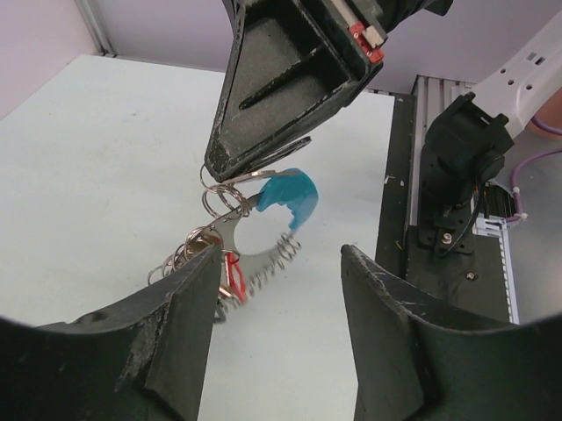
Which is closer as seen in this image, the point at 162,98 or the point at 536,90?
the point at 536,90

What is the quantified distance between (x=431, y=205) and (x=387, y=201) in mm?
62

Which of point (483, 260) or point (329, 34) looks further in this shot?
point (483, 260)

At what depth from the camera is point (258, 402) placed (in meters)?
0.35

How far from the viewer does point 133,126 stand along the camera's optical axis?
61.9 centimetres

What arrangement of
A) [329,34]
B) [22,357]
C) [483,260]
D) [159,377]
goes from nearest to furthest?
[22,357], [159,377], [329,34], [483,260]

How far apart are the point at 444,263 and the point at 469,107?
0.19m

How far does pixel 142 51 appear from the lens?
82.5cm

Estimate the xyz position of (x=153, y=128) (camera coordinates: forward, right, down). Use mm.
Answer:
(615, -236, -153)

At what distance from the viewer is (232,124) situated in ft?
0.54

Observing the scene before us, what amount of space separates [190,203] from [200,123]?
188 millimetres

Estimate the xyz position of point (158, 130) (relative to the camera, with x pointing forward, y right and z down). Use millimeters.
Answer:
(612, -225, -149)

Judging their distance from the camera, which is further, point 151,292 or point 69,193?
point 69,193

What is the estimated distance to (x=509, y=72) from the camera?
36.8 cm

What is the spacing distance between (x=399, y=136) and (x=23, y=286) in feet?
1.98

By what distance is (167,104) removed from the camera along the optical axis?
0.66 m

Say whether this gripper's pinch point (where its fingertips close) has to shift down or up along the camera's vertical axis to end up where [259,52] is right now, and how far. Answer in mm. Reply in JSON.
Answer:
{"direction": "up", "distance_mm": 97}

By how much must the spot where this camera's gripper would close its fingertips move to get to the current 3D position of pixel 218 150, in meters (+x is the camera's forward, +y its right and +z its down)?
(0.013, -0.029, -0.047)

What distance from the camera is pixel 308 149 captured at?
57.6 centimetres

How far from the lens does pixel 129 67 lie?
0.74m

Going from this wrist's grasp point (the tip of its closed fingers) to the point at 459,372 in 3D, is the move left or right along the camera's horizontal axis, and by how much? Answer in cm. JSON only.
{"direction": "right", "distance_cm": 3.0}

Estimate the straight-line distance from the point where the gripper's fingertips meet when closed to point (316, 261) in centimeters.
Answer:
30.5

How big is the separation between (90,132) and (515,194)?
2.313 ft

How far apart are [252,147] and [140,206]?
0.40m

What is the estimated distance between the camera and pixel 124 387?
0.06 m

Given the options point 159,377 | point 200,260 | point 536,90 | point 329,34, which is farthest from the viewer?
point 536,90

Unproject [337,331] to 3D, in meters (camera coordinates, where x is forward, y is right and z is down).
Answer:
(0.392, 0.061, 0.136)
